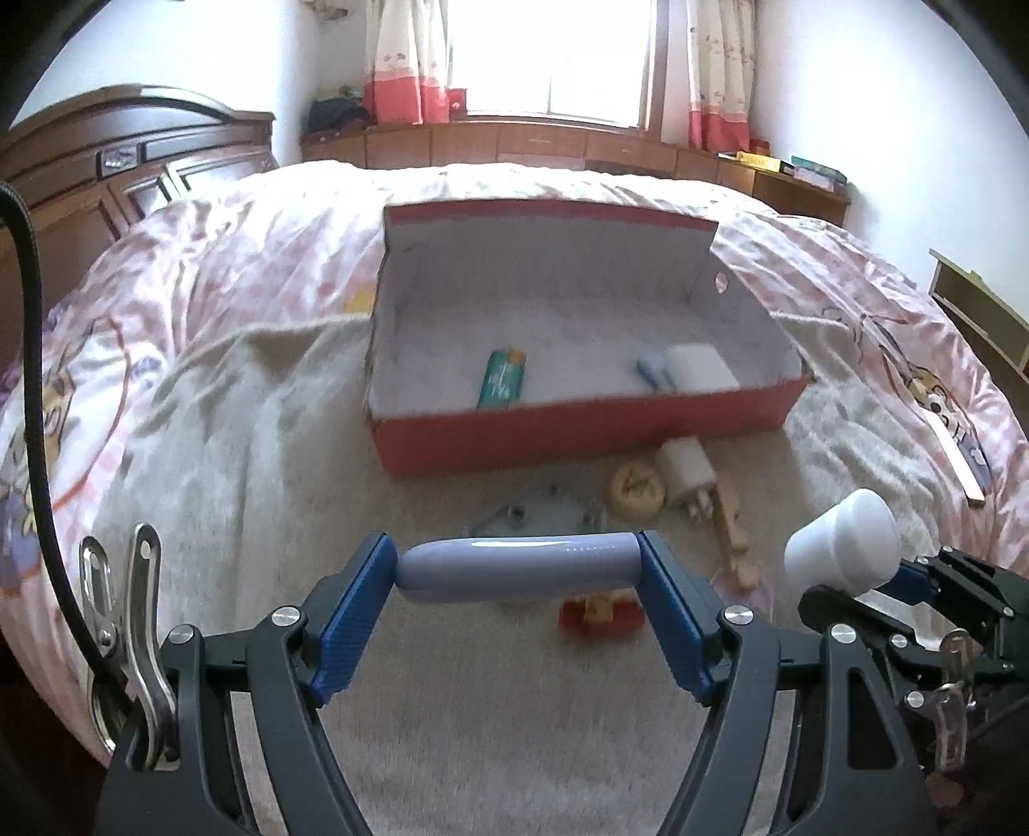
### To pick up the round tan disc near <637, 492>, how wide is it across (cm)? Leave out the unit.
3.2

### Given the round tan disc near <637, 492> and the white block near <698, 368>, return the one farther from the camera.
white block

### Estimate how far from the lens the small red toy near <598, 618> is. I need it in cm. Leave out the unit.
15.1

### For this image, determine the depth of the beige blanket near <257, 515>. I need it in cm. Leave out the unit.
17.8

